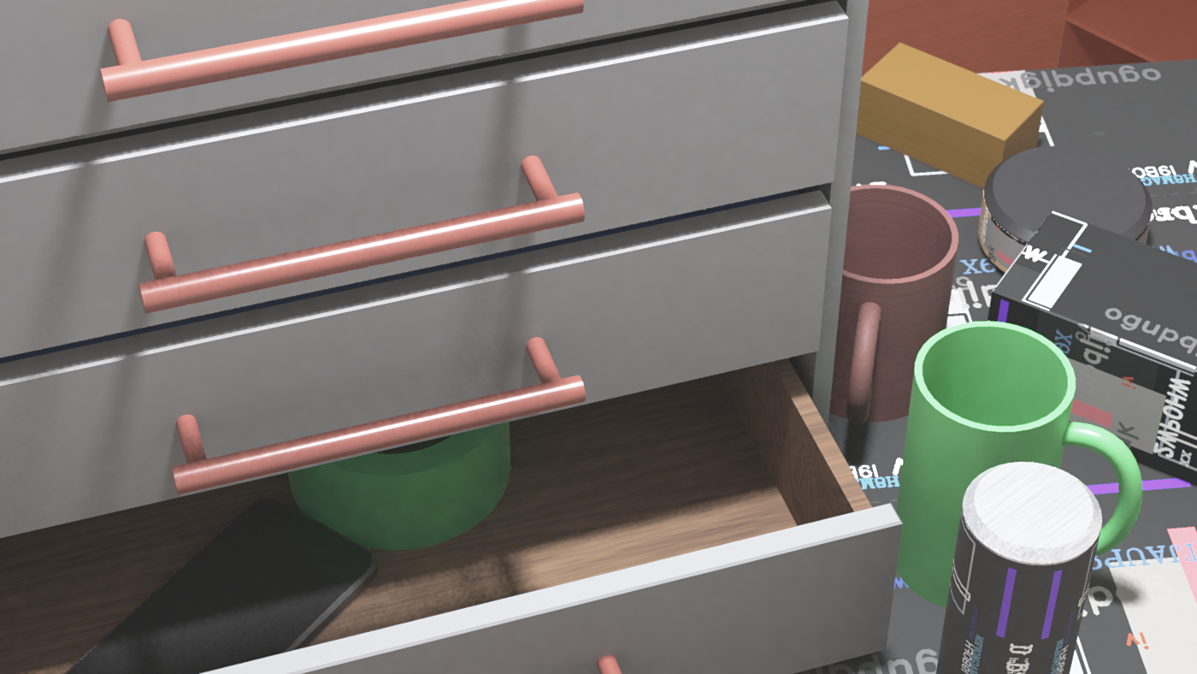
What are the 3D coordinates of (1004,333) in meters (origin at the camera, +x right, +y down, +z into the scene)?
(0.174, -0.002, 0.993)

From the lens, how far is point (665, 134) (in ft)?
2.905

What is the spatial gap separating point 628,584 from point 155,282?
0.226 meters

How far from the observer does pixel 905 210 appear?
1103mm

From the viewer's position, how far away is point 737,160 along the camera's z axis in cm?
90.6

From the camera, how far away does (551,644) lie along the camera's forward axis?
3.011 ft

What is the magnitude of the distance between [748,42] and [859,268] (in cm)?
28.4

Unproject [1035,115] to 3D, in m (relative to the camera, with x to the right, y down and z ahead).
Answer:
(0.232, -0.117, 1.232)

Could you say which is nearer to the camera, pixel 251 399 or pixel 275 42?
pixel 275 42

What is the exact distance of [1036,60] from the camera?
2242 millimetres

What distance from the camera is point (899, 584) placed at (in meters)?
1.033

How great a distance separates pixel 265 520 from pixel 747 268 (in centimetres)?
25.2

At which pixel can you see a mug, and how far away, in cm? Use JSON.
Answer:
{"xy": [960, 449], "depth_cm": 95.8}

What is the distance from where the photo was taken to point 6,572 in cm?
102.2

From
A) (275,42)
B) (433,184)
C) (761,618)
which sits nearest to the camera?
(275,42)

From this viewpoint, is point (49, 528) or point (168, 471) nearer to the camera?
point (168, 471)

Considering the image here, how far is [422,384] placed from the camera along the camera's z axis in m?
0.932

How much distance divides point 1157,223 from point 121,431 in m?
0.582
